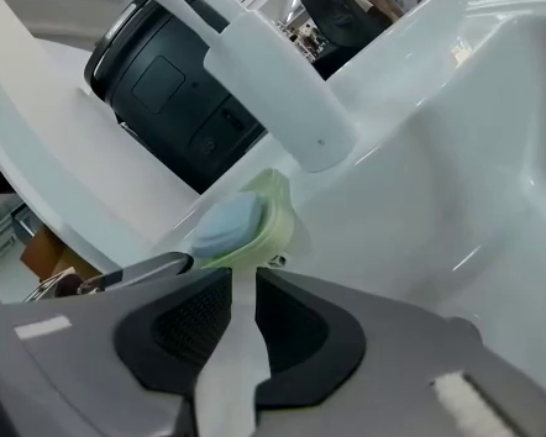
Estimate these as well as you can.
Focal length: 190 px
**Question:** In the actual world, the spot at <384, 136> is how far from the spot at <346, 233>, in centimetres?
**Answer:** about 7.5 centimetres

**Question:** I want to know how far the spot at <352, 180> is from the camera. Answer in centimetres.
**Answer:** about 12.2 centimetres

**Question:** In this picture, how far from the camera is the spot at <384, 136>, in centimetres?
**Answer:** about 10.5 centimetres

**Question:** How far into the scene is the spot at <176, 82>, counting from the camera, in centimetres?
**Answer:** about 39.9 centimetres

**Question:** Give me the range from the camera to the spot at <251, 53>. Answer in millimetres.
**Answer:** about 83 millimetres

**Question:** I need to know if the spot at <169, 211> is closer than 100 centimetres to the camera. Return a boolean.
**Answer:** true

